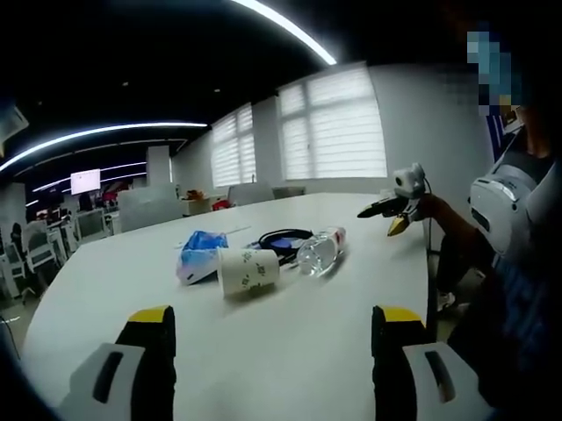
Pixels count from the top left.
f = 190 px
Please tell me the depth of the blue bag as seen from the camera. roughly 278 millimetres
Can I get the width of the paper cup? roughly 59 millimetres
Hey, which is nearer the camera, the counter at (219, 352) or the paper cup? the counter
